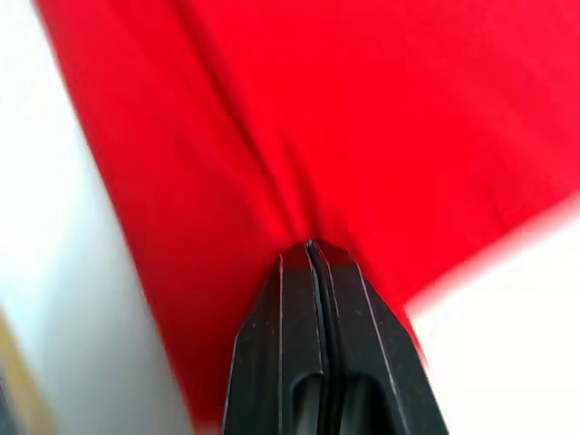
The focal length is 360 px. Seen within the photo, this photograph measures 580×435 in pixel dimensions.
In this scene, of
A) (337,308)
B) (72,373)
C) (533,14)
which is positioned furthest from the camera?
(533,14)

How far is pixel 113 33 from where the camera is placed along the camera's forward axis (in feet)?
0.389

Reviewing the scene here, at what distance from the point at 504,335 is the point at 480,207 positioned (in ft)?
0.118

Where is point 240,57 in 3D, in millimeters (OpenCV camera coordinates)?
(-16, -50, 111)

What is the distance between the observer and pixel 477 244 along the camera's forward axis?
9.9 centimetres

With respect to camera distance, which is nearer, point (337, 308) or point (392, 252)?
point (337, 308)

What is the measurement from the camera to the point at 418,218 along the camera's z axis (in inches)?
3.95

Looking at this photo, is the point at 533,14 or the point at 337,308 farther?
the point at 533,14

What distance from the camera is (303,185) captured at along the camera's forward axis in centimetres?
10.0

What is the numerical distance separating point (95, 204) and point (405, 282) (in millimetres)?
91

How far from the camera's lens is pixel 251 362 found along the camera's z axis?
0.189 feet

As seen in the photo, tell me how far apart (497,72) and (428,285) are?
78 mm

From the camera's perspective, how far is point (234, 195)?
0.099 metres

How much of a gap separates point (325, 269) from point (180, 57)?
84mm

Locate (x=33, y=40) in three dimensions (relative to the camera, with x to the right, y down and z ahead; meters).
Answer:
(-0.088, -0.060, 0.119)

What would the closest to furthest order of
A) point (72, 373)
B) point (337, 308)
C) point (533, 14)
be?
point (337, 308)
point (72, 373)
point (533, 14)

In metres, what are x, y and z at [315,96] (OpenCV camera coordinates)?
(0.008, -0.036, 0.109)

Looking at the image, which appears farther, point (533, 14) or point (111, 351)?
point (533, 14)

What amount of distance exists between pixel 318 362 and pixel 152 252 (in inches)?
2.36

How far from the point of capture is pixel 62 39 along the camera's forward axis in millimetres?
119

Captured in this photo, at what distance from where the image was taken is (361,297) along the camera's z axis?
6.7 centimetres

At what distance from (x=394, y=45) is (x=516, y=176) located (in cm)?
5.8

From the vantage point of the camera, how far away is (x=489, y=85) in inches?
4.59
